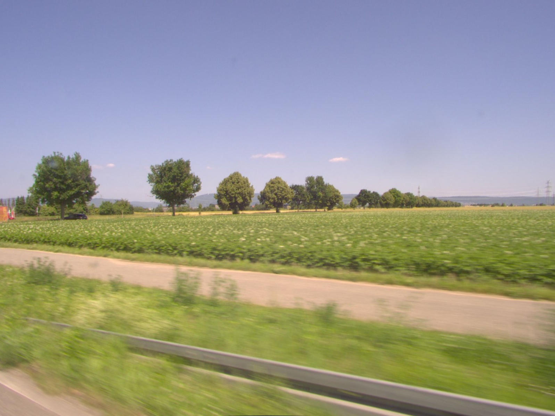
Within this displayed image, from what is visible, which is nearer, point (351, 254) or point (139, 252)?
point (351, 254)

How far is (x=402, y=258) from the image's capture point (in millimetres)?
9564

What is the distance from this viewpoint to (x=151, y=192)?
238 feet

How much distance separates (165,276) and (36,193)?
5838 centimetres

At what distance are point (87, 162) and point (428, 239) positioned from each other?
5980 cm

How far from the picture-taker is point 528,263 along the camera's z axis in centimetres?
825

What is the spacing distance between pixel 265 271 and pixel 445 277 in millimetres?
4754

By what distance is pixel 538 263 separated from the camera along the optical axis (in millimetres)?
8632

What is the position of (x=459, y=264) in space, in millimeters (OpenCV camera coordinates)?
(4733, 1418, 9073)

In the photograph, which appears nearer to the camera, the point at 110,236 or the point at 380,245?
the point at 380,245

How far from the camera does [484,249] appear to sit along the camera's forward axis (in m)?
10.7

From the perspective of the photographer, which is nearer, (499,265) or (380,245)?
(499,265)

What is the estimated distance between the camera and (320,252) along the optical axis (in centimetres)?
1098

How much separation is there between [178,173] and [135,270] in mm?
63901

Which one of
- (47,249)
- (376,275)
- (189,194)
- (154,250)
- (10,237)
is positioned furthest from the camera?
(189,194)

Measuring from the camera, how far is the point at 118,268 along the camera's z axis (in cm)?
1010

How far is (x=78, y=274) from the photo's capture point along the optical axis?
8822 millimetres

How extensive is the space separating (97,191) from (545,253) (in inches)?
2585

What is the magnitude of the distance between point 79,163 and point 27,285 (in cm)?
5945

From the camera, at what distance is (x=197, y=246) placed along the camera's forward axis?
1332 centimetres

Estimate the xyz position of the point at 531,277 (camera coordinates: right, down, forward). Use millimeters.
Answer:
(5843, 1544, 8042)

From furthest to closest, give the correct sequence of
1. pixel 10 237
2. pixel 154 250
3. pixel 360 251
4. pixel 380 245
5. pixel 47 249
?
1. pixel 10 237
2. pixel 47 249
3. pixel 154 250
4. pixel 380 245
5. pixel 360 251

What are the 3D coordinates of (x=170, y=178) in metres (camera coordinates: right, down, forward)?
(-22.81, -6.02, 71.47)
